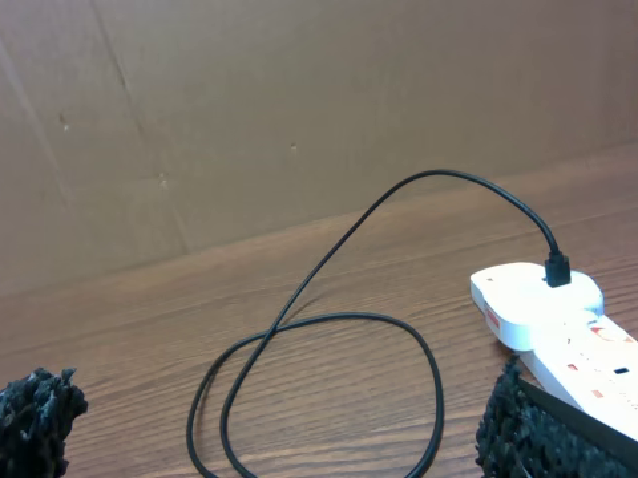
depth to pixel 12,173 = 57.3 cm
farther from lens, pixel 5,254 or pixel 475,412 = pixel 5,254
pixel 533,227 or pixel 60,169 farther away = pixel 60,169
